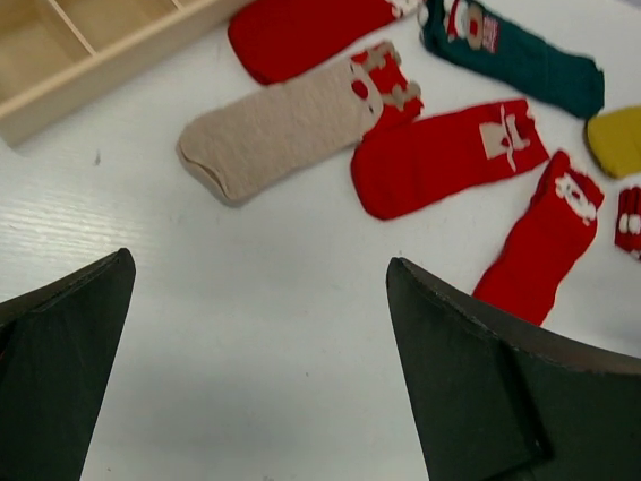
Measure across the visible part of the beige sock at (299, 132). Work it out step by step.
Actual size ≈ 7.6 cm
Endpoints: (279, 85), (313, 163)
Size in the image = sqrt((313 - 279)^2 + (163 - 85)^2) = 85 px
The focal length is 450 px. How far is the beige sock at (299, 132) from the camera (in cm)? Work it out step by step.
Depth = focal length * actual size / size in the image = 450 * 7.6 / 85 = 40.2 cm
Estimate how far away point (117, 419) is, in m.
0.317
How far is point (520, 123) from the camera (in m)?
0.486
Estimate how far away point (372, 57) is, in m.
0.432
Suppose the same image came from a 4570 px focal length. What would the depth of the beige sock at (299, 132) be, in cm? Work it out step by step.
Depth = focal length * actual size / size in the image = 4570 * 7.6 / 85 = 408.6 cm
